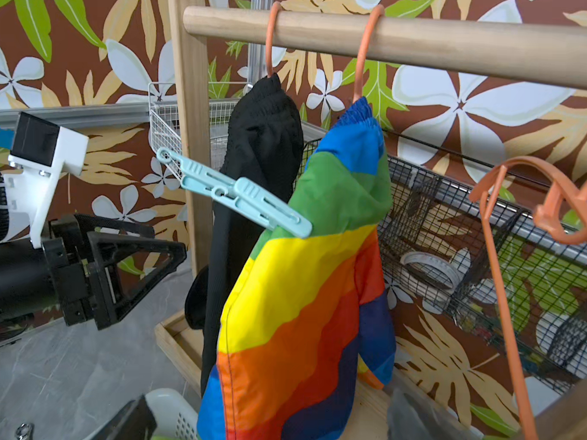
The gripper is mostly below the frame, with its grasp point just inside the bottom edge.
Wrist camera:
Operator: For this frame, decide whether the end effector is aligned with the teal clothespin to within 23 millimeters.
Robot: no
